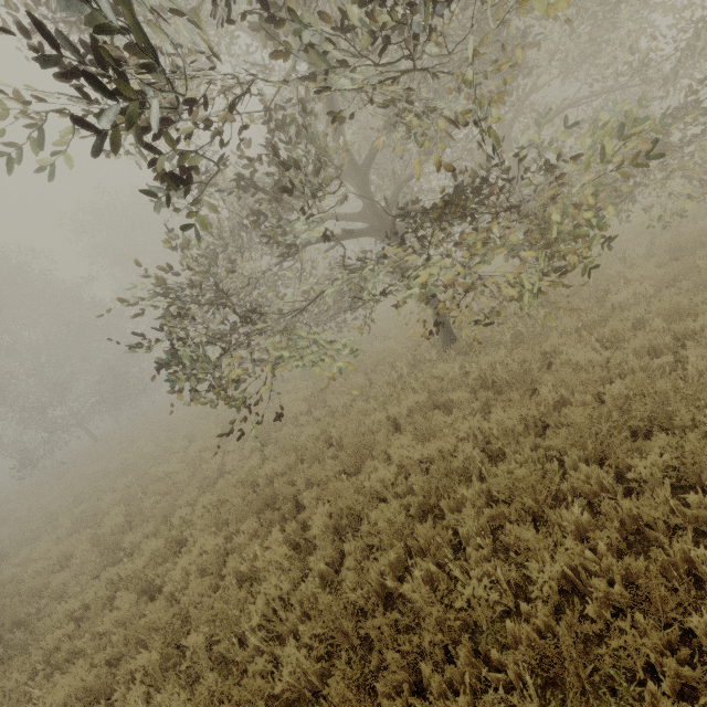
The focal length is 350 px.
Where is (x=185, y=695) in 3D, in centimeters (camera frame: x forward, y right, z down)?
(409, -195, 395)

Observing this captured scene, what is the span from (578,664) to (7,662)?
10175mm

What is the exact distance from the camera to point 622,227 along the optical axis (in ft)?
41.7

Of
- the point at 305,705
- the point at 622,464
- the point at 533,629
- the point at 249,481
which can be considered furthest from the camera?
the point at 249,481

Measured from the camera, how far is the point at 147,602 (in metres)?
6.66

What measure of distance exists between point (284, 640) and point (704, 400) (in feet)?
20.0

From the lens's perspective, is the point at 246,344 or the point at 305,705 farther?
the point at 246,344

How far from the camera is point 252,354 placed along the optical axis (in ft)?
21.5

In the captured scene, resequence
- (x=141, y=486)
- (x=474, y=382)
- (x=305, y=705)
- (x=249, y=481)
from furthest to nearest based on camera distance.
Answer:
(x=141, y=486), (x=249, y=481), (x=474, y=382), (x=305, y=705)

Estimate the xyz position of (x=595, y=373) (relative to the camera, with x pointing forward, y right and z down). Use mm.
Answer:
(5816, 3990, 336)

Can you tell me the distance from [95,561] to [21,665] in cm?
246

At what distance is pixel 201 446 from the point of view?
13336 mm

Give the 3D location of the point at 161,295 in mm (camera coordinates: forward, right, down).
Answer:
(6258, -3393, -1027)

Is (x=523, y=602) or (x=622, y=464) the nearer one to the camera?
(x=523, y=602)

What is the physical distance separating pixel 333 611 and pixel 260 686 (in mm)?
1051

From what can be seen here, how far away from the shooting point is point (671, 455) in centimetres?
405

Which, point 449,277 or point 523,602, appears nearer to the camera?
point 523,602

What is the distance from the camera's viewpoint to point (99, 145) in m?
2.37

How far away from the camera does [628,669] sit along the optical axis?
2.86 m

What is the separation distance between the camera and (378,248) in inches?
966

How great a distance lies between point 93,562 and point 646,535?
440 inches

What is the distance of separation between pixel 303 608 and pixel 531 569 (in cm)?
296

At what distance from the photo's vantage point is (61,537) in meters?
12.1
